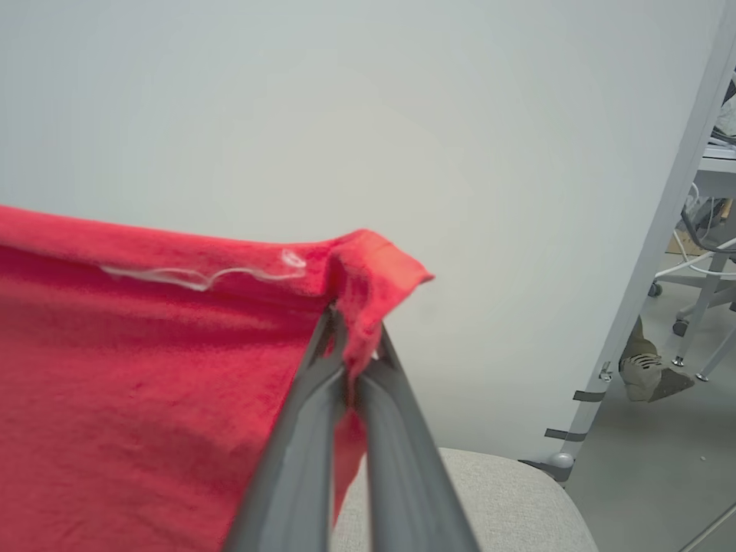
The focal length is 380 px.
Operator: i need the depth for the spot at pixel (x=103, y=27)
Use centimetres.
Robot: It's roughly 52.2 centimetres from the lens.
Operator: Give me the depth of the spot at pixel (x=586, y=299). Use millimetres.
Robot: The camera is 583 millimetres from the spot at pixel (x=586, y=299).
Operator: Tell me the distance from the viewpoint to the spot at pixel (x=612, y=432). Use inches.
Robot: That's 48.0 inches.
